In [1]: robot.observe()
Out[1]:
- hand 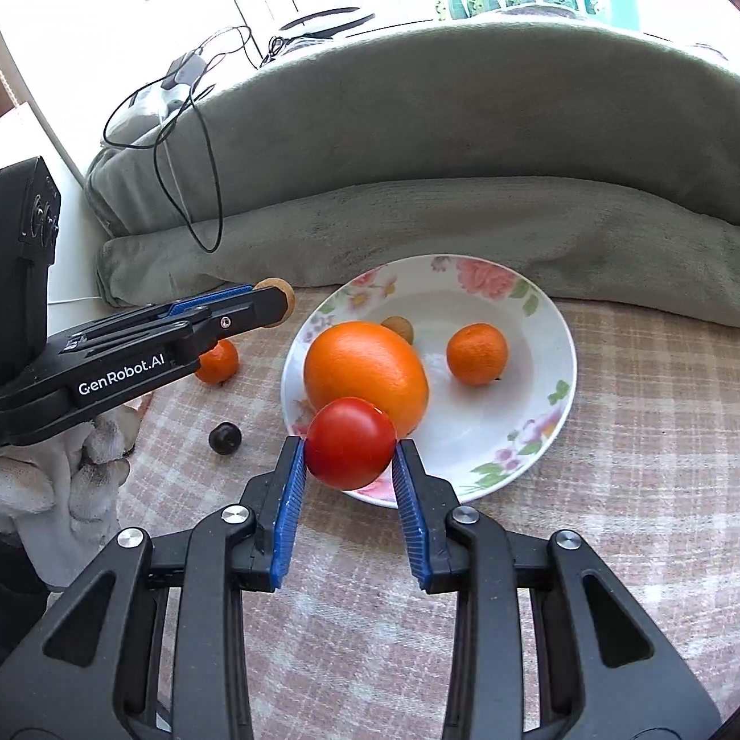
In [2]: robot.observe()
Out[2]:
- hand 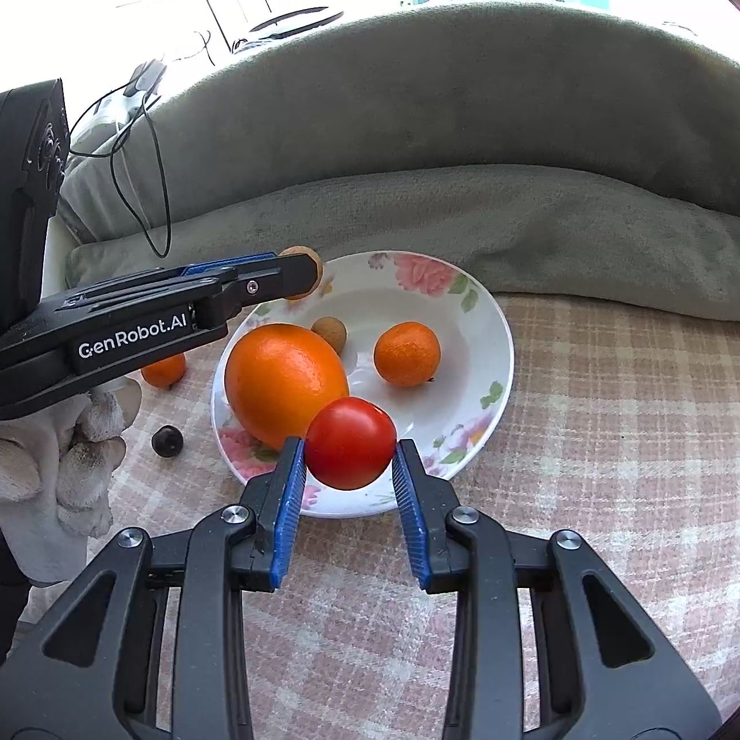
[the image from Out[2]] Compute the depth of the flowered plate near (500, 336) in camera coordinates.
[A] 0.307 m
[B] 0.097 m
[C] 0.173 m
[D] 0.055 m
C
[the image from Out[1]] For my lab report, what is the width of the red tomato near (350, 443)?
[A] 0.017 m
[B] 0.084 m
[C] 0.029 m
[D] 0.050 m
C
